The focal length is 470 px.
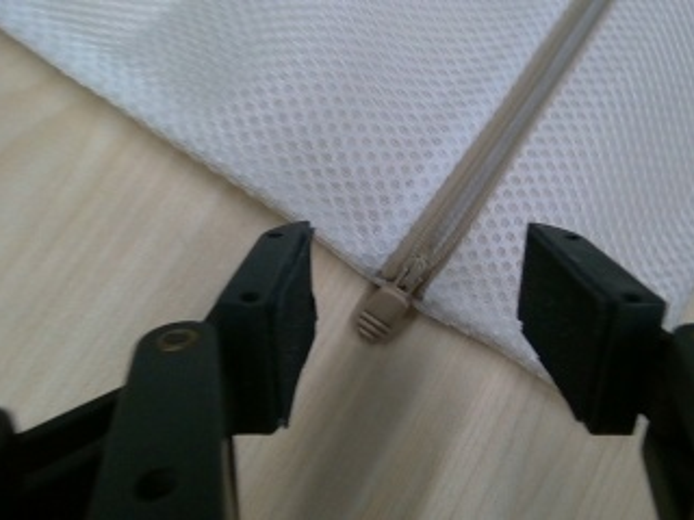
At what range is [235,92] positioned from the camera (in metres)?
0.155

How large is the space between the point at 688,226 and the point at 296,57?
14.5cm

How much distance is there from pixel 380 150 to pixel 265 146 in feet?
0.119

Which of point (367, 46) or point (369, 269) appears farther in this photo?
point (367, 46)

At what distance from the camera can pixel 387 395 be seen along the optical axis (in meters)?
0.133

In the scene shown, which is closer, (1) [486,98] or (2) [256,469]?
(2) [256,469]

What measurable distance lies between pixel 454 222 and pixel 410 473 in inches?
2.93

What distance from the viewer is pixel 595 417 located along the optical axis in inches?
3.00

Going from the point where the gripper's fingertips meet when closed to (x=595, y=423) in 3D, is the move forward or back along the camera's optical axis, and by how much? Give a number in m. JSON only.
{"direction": "back", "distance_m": 0.034}

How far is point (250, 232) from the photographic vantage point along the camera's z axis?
14.3cm

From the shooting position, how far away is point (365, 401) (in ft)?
0.434

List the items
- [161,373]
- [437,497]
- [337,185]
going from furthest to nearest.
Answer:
[337,185], [437,497], [161,373]

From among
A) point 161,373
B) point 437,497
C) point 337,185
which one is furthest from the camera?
point 337,185

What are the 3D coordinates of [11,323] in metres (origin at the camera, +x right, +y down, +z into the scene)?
(-0.090, 0.017, 0.134)

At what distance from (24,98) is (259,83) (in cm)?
7.0

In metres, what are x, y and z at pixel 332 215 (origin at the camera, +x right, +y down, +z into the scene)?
(-0.004, -0.014, 0.146)

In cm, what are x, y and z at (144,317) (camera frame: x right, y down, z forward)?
(-5.6, 1.6, 13.6)

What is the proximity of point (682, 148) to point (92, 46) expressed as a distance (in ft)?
0.665

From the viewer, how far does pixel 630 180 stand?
15.3cm

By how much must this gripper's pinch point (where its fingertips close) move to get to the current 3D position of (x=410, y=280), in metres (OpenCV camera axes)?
(0.000, 0.004, 0.029)

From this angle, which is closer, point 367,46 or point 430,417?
point 430,417

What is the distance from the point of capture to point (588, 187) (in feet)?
0.497

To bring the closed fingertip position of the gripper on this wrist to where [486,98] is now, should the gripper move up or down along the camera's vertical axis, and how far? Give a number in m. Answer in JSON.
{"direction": "up", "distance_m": 0.057}

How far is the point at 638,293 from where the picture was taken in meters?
0.072

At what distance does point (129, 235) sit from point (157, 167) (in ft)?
0.073

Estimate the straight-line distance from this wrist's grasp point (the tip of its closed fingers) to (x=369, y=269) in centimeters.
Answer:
3.3

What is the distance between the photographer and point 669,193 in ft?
0.503
